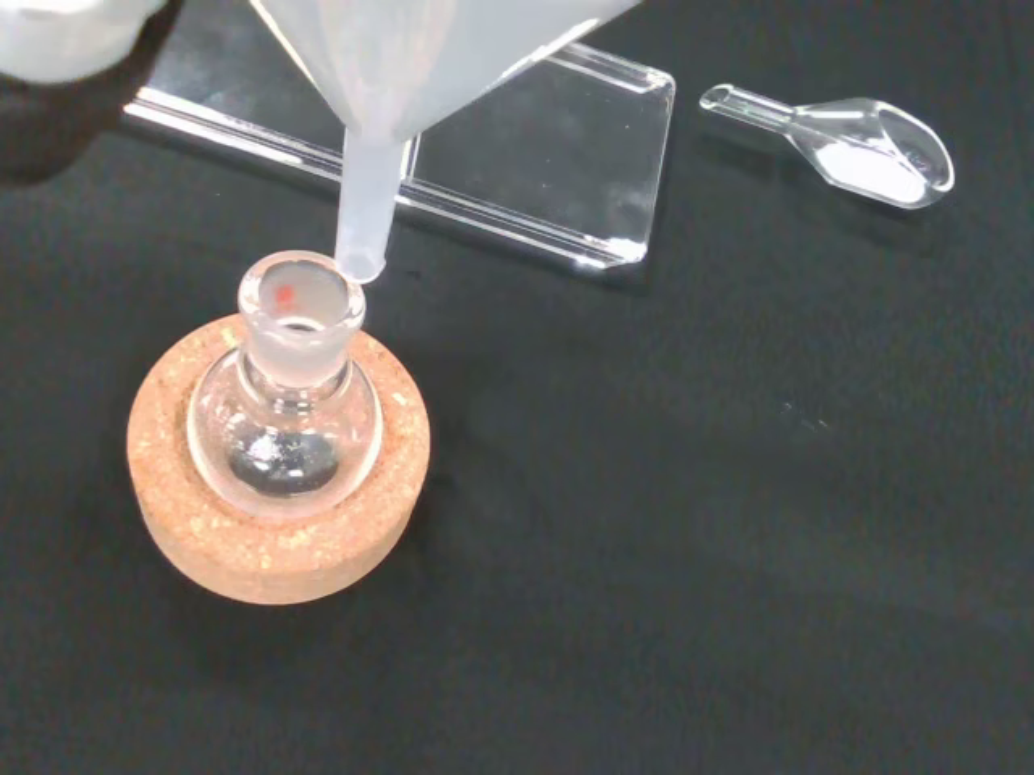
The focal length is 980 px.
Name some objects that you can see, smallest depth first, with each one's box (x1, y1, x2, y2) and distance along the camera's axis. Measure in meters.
1. round-bottom glass flask: [187, 252, 383, 520], 0.245 m
2. clear plastic tray: [126, 0, 675, 270], 0.368 m
3. glass weighing funnel: [700, 84, 955, 210], 0.396 m

